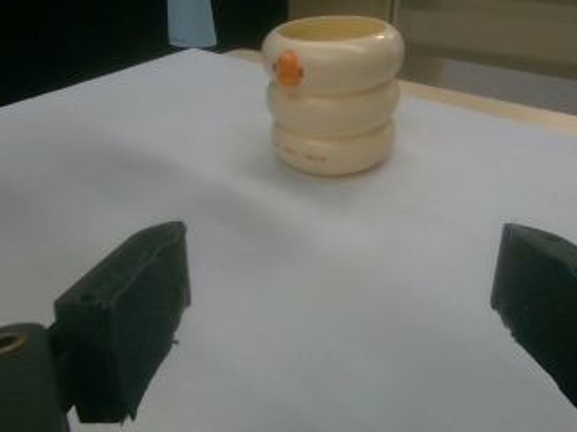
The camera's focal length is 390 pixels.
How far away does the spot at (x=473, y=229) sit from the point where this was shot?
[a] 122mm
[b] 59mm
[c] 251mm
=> c
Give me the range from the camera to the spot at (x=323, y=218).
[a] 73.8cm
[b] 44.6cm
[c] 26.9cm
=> c
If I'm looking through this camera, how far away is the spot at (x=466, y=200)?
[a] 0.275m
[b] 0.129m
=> a
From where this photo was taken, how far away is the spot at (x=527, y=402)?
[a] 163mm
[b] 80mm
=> a
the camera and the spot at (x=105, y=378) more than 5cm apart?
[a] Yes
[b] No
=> a
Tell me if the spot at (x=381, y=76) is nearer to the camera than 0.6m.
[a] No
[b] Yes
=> b
